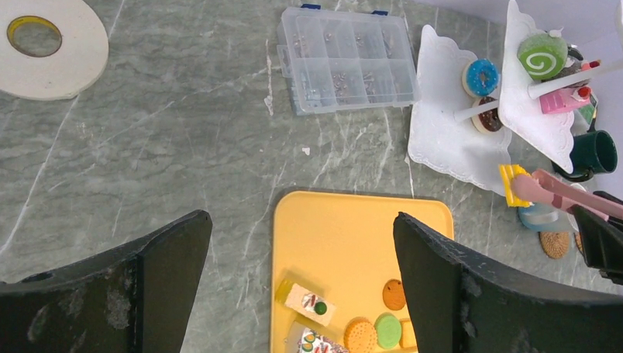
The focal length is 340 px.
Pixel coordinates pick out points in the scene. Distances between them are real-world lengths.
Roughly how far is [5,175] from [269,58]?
0.308 m

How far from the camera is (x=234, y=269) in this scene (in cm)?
38.9

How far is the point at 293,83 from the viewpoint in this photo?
0.424m

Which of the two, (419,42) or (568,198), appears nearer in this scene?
(568,198)

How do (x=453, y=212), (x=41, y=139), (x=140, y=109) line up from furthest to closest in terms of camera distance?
(x=453, y=212), (x=140, y=109), (x=41, y=139)

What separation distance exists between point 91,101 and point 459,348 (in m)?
0.394

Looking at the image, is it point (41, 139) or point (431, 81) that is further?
point (431, 81)

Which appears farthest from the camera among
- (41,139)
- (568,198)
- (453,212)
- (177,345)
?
(453,212)

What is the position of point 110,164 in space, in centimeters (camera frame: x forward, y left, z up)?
(34.7, 20.9, 1.3)

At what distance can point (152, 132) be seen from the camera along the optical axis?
369mm

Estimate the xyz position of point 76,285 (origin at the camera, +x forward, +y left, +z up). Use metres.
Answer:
(0.069, 0.049, -0.023)

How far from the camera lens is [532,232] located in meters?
0.657

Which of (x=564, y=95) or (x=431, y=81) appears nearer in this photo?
(x=564, y=95)

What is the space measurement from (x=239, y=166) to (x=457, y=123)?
1.312 feet

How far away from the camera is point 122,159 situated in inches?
13.86

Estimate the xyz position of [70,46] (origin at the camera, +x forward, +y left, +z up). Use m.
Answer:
(0.337, 0.244, 0.131)

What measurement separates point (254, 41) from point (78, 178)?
26.2 cm

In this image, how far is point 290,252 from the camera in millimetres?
420

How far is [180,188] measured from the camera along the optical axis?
37.5 cm

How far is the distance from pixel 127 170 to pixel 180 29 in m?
0.179

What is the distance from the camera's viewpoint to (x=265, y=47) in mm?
447

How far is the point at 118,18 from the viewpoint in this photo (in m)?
0.369

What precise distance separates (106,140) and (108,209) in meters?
0.072
